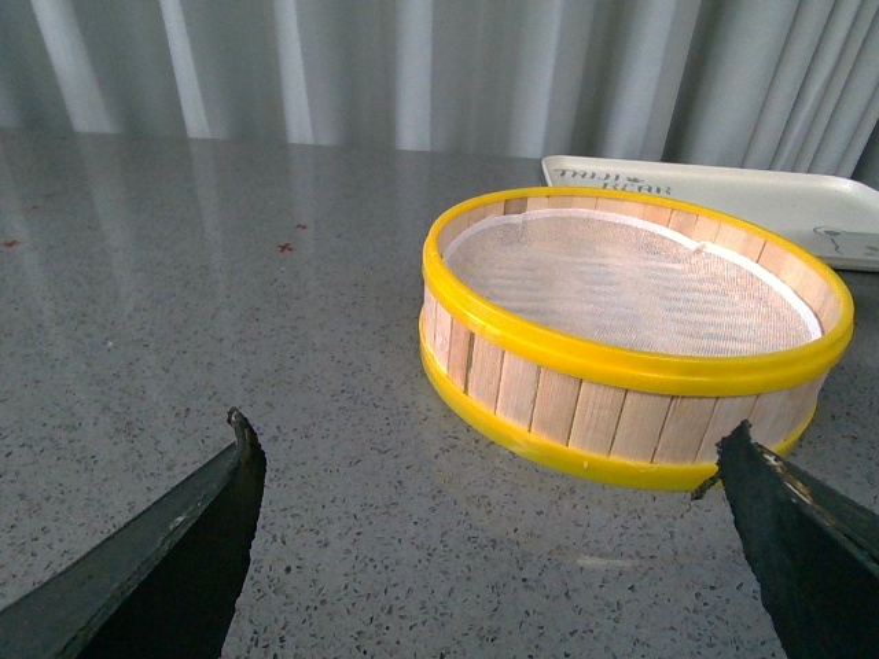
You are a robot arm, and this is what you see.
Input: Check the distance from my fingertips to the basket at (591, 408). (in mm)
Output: 133
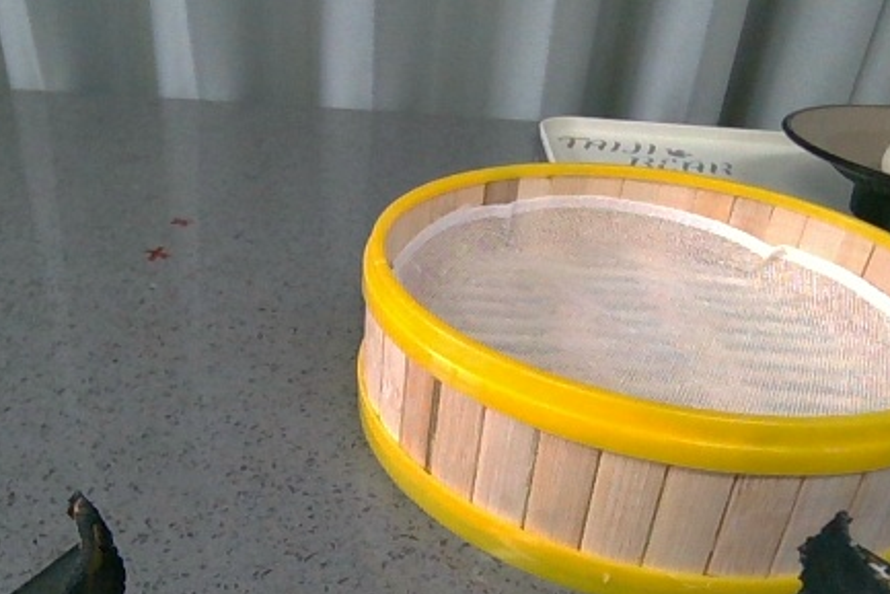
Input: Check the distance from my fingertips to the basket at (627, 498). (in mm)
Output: 135
